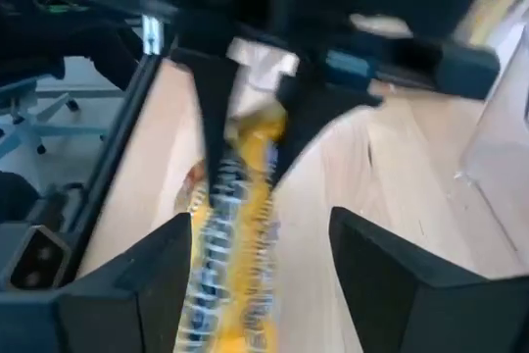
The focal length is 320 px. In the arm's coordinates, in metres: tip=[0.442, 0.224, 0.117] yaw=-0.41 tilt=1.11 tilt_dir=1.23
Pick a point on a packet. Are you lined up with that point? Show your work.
Packet: at (240, 226)
Where the gripper would land if lowered vertically: (259, 268)
Offset right in the picture ≈ -0.007 m
Offset up in the picture ≈ 0.013 m
Picture right, in the arm's axes = (cos(yaw), sin(yaw)) = (cos(-0.41), sin(-0.41)) = (0.917, -0.399)
Picture up, in the arm's axes = (-sin(yaw), cos(yaw)) = (0.399, 0.917)
Move = offset right × picture right + offset up × picture up = -0.007 × (0.917, -0.399) + 0.013 × (0.399, 0.917) = (-0.001, 0.015) m
Goal = tip + move = (0.442, 0.224) + (-0.001, 0.015) = (0.441, 0.239) m
Length of the move = √((-0.001)² + 0.015²) = 0.015 m
Lined up (within 0.02 m)? 0.015 < 0.02, so yes
